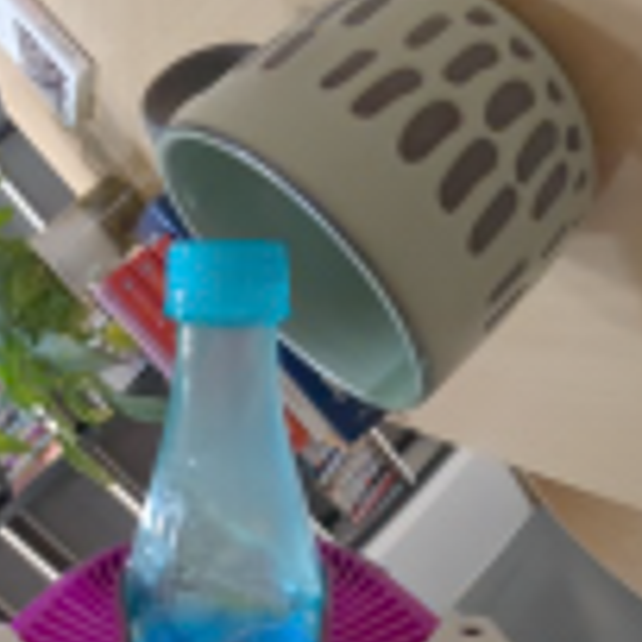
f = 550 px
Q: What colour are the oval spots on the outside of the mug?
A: Dark brown
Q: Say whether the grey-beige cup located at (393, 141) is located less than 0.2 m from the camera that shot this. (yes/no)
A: yes
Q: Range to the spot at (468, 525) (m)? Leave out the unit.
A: 2.259
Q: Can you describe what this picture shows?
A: A tilted view shows a spotted mug with a pale green inside and a see-through bottle with a blue cap, with a purple ridged item, a plant and shelves of books behind them.
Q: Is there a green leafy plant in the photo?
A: Yes, there is a green leafy plant at the left edge.
